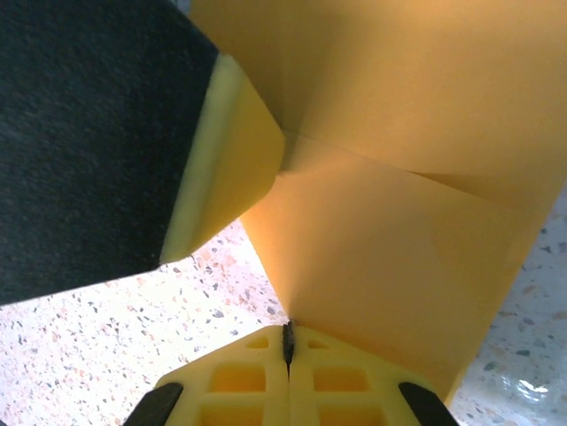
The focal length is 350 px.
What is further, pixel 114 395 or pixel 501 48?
pixel 114 395

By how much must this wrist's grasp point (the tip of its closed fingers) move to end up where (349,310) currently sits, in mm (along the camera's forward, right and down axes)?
(1, 16, -9)

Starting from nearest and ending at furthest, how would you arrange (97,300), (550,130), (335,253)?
1. (550,130)
2. (335,253)
3. (97,300)

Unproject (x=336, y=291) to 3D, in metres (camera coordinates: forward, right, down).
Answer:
(0.095, 0.014, 0.020)

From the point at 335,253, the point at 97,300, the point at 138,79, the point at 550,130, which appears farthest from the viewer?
the point at 97,300

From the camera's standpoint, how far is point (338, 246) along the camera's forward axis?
0.300ft

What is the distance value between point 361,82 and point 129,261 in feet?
0.208

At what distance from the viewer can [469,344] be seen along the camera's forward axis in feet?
0.274

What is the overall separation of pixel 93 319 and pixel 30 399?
0.086m

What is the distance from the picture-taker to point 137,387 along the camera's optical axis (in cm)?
14.3

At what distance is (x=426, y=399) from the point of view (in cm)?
5.7

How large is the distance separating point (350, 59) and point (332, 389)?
7.4cm

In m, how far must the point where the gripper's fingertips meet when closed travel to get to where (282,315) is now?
0.013

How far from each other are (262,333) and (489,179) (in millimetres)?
62

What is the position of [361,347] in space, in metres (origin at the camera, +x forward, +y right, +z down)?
(0.095, 0.021, 0.036)

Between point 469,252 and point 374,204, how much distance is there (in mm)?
24

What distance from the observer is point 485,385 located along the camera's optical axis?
0.085 meters

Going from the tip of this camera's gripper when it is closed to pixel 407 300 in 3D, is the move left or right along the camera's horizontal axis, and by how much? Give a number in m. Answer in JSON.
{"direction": "right", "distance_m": 0.030}

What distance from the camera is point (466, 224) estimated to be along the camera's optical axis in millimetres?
78

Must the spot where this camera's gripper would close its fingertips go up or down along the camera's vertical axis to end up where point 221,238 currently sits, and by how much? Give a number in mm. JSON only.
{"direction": "up", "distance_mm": 28}

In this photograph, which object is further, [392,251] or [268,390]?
[392,251]

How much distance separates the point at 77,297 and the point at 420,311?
0.137 m

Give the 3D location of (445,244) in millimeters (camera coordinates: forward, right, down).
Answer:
(80, 37, 6)

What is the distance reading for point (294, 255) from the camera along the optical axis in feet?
0.321

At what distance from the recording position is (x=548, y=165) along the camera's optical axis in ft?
0.230

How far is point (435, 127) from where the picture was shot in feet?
0.251

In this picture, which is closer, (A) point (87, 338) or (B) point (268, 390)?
(B) point (268, 390)
